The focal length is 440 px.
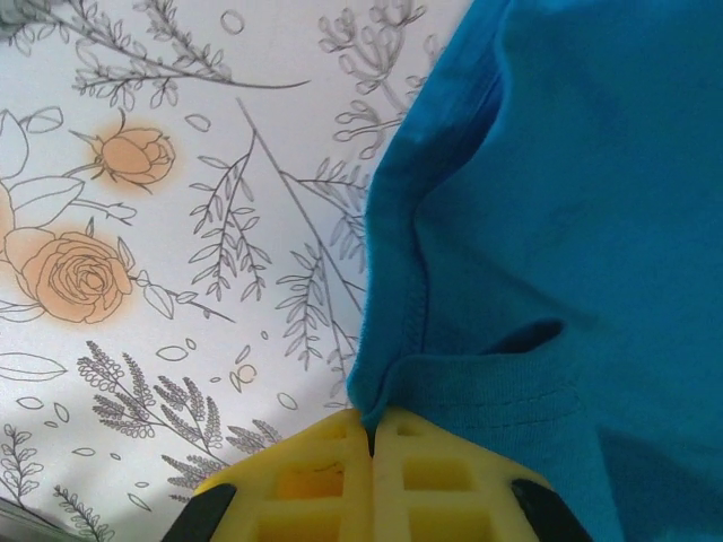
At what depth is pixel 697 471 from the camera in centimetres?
17.1

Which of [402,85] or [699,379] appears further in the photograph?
[699,379]

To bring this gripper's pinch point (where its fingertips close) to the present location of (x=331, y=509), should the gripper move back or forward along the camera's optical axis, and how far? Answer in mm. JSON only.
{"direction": "back", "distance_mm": 35}

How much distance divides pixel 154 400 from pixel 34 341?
38 millimetres

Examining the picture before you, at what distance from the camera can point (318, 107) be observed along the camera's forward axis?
13.5cm

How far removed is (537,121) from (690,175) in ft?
0.195

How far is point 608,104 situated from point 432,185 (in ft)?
0.211

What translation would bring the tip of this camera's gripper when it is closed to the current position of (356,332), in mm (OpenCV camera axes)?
(-5, -14, 54)

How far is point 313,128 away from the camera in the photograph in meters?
0.136

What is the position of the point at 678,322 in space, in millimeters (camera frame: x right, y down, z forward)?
(113, 18, 158)

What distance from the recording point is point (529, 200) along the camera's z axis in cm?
14.0

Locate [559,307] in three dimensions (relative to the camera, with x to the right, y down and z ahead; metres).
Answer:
(0.067, 0.012, 0.150)

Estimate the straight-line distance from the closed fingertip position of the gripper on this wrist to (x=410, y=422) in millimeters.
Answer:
14

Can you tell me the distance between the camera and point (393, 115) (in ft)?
0.461

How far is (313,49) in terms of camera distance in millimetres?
133

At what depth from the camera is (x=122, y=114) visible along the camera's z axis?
0.124 m

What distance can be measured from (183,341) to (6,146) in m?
0.072

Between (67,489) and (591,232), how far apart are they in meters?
0.188

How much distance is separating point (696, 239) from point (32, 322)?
8.48 inches

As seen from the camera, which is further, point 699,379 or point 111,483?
point 699,379

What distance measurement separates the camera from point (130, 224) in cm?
12.8

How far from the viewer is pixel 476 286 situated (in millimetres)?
143

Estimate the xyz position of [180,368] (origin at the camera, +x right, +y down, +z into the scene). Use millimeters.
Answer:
(-58, 30, 137)

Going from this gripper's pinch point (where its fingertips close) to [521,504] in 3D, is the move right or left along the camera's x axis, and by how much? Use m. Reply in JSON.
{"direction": "right", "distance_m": 0.019}

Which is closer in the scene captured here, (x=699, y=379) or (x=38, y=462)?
(x=38, y=462)
